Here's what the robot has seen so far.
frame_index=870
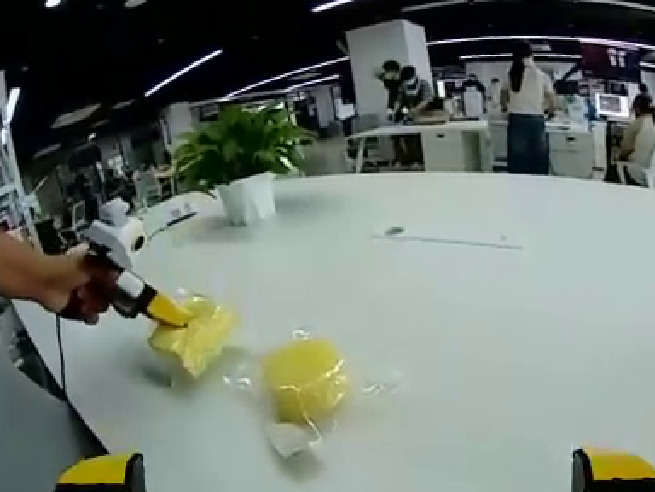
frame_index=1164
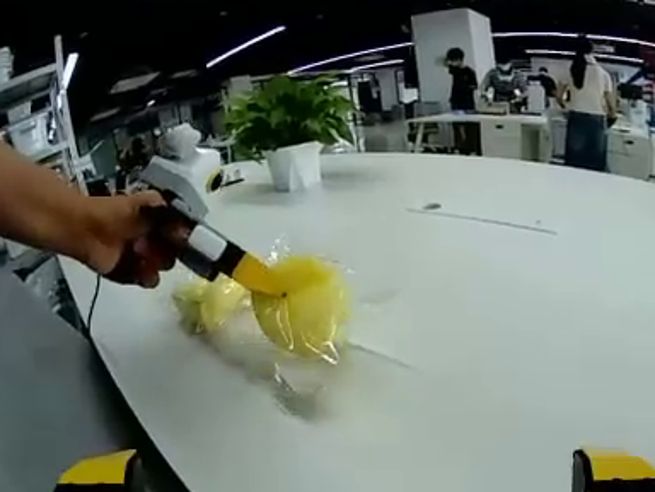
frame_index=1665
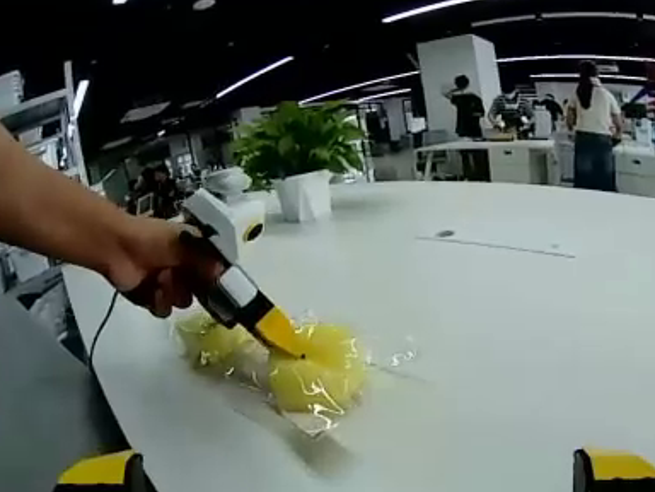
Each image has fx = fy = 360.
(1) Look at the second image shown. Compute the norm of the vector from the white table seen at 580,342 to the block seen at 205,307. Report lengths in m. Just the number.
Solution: 0.403
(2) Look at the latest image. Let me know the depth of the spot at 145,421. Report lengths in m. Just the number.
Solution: 0.285
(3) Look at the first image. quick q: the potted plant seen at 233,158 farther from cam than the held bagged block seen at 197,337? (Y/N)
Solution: Y
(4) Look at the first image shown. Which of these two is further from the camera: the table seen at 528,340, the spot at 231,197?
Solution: spot at 231,197
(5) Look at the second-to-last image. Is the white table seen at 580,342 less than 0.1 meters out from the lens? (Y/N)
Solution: N
